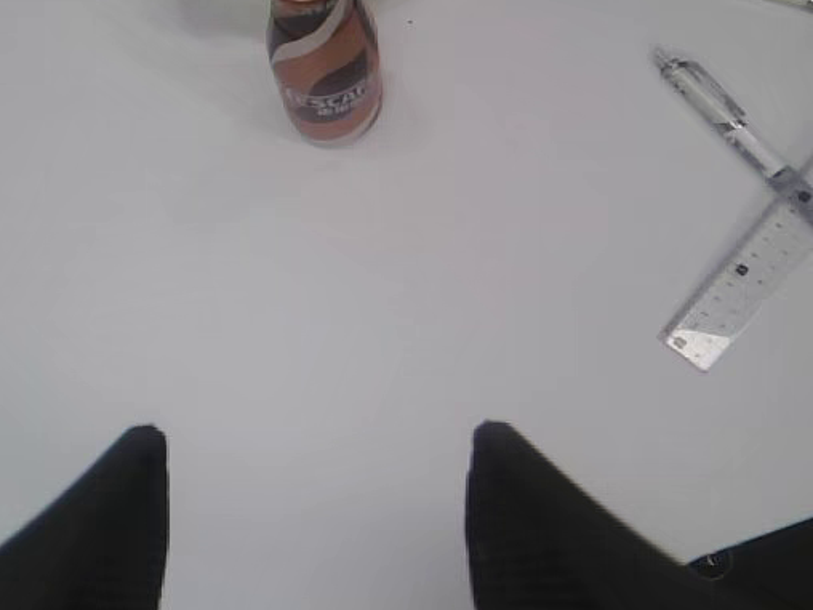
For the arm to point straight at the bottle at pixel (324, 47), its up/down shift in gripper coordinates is 1.5 inches up.
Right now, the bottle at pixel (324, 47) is 11.2 inches from the gripper tips.
